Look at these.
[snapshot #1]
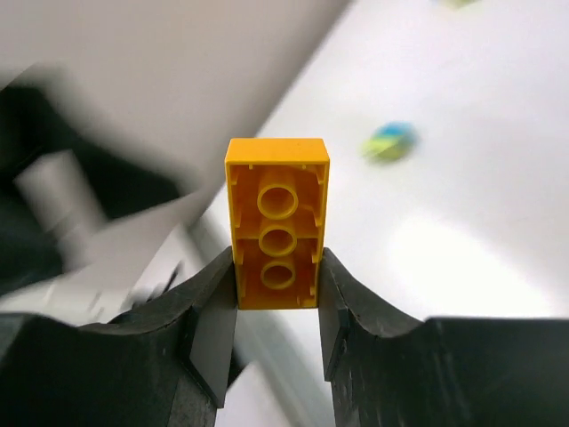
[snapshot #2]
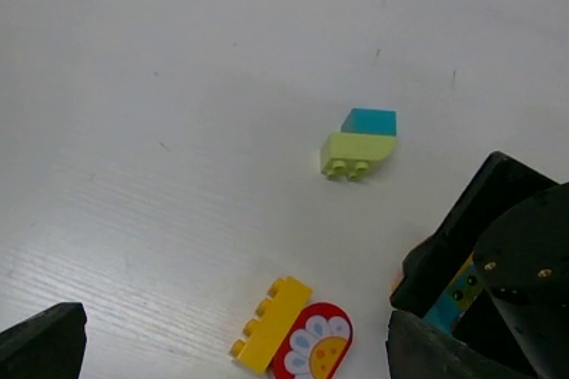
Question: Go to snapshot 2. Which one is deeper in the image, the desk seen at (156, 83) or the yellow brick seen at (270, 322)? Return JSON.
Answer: {"answer": "desk"}

